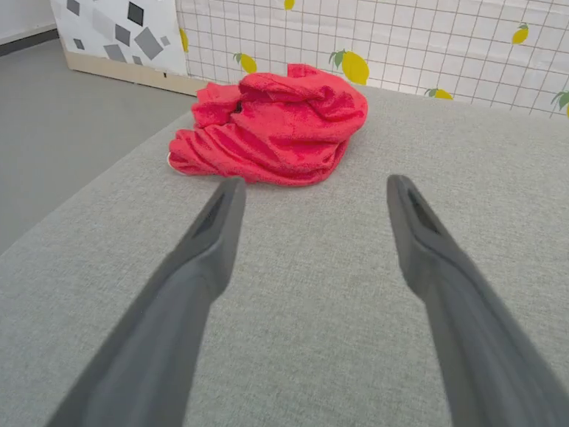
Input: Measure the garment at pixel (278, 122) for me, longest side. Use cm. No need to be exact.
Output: 16 cm
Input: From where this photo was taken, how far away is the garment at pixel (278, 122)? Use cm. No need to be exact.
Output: 32 cm
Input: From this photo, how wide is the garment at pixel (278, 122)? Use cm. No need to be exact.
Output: 9 cm
